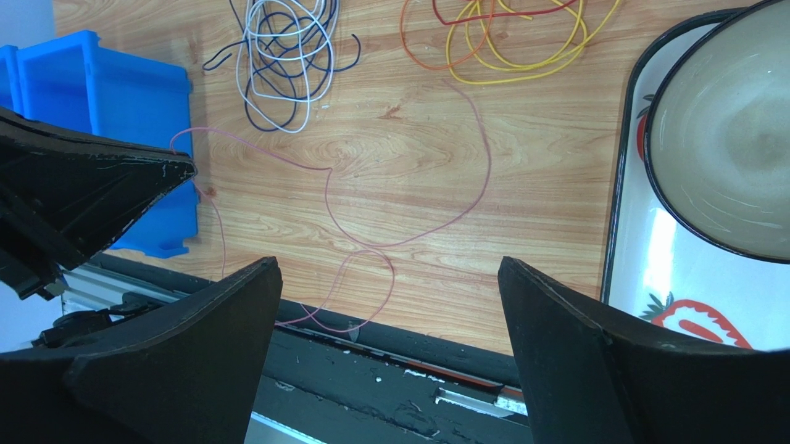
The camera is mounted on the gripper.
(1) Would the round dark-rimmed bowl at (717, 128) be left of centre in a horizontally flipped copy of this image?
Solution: yes
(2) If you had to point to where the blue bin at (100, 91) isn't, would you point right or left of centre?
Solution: right
